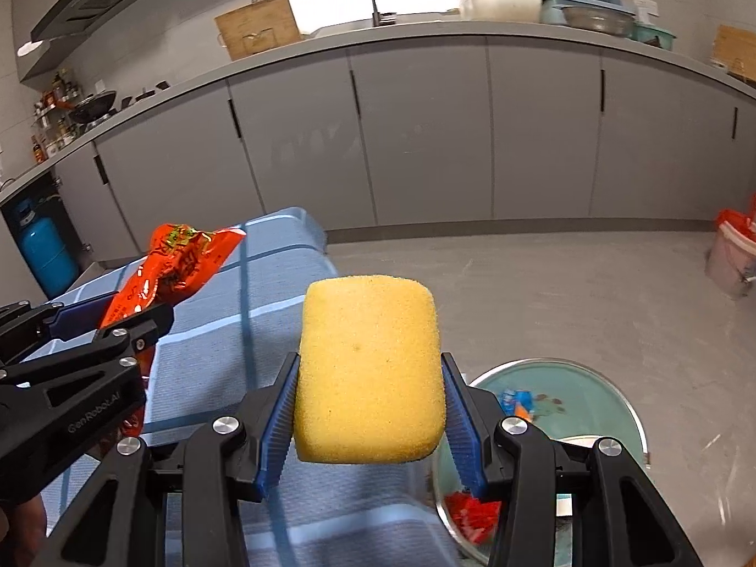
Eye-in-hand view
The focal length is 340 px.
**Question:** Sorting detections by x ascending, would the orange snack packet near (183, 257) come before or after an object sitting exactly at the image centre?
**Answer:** Before

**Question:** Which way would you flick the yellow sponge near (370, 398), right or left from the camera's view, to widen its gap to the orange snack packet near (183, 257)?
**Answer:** Right

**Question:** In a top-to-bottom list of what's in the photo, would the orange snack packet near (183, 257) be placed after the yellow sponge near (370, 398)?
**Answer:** No

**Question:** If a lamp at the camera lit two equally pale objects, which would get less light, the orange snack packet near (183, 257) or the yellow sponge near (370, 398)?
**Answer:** The orange snack packet

